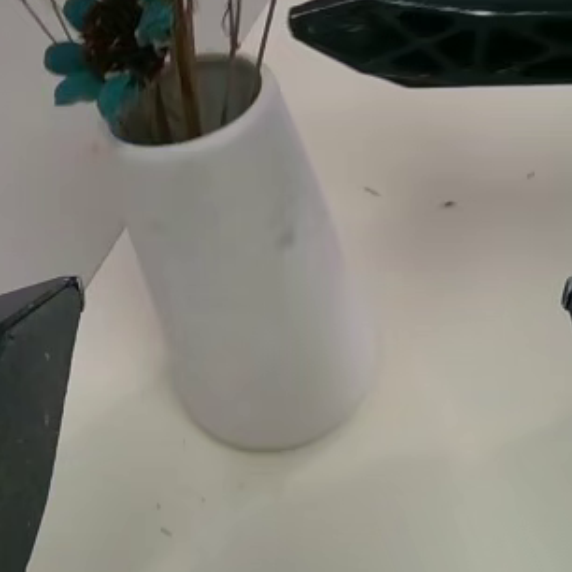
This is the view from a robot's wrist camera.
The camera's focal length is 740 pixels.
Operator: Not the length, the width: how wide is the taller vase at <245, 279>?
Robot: About 0.068 m.
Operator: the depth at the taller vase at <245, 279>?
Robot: About 0.235 m.
